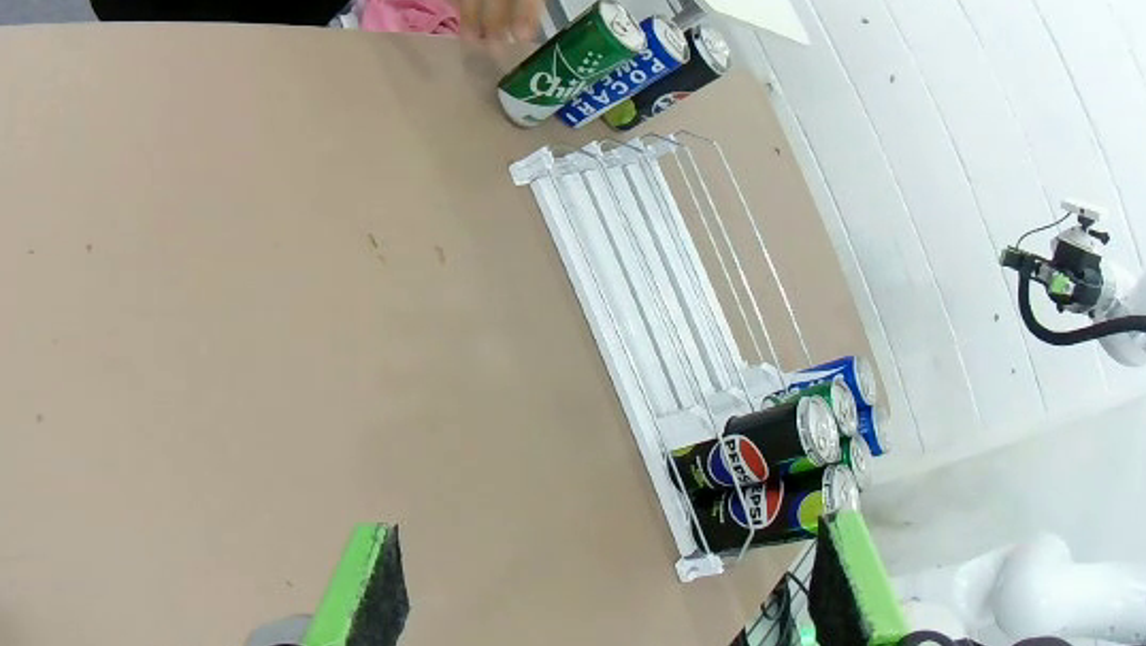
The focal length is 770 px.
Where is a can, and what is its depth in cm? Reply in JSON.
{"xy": [606, 37], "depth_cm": 56.2}
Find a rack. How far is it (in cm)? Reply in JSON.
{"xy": [657, 235], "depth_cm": 74.5}
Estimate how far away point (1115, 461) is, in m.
1.545
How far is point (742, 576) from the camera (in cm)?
67.7
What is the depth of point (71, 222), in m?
0.367
